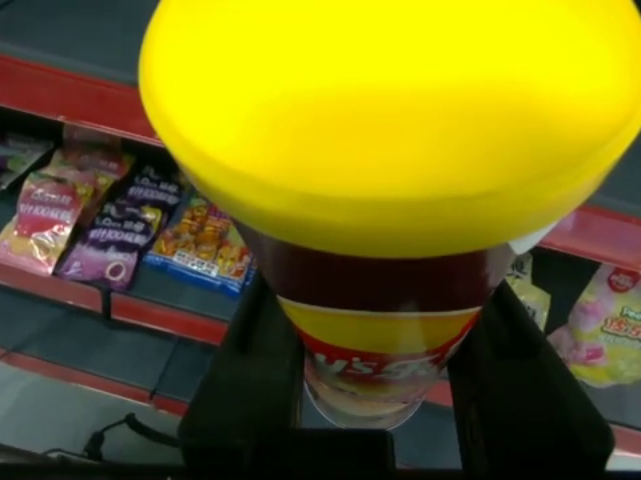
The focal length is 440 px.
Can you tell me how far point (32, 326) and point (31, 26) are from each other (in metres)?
0.863

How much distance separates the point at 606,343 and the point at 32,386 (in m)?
1.203

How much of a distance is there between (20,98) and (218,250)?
37.8 cm

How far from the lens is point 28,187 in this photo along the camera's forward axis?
739 millimetres

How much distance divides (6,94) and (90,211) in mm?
409

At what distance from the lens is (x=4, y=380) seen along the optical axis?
1.070 m

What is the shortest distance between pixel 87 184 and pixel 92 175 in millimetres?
29

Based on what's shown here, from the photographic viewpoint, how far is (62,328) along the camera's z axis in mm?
1032

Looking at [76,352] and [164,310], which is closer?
[164,310]

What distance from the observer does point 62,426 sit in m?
1.029

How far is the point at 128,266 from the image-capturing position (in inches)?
27.39

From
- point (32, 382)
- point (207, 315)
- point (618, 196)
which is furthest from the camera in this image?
point (32, 382)

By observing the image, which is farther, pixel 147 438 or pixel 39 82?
pixel 147 438

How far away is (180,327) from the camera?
27.24 inches

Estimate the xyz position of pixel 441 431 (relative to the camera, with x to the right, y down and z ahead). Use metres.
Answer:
(0.273, 0.439, 0.997)

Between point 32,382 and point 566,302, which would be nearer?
point 566,302

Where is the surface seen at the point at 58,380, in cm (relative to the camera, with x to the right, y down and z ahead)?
(-63.3, 34.0, 107.3)

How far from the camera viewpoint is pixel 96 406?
41.34 inches

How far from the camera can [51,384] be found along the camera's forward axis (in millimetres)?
1071

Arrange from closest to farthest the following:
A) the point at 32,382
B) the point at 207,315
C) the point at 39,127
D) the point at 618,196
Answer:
the point at 618,196
the point at 207,315
the point at 39,127
the point at 32,382

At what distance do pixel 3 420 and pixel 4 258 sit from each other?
563 mm

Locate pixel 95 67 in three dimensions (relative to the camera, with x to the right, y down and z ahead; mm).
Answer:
(-176, -135, 349)

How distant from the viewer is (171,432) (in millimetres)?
1019
